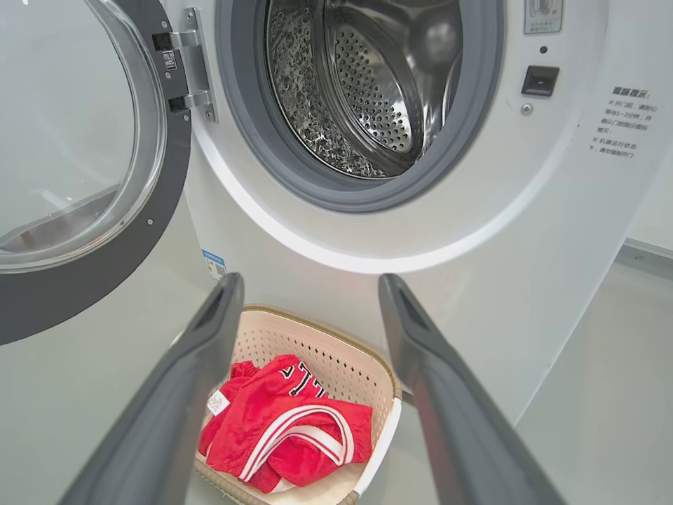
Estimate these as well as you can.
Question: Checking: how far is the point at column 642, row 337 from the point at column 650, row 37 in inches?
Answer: about 26.3 inches

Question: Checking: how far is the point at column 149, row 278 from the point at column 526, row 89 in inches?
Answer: about 32.0 inches

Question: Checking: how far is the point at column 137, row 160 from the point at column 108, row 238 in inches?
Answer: about 4.2 inches

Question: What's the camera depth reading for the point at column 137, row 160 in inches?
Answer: about 16.3 inches

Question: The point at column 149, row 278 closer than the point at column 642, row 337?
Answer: no

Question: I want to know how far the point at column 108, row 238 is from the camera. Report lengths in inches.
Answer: about 15.6 inches

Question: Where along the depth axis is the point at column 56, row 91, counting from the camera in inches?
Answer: about 13.1 inches

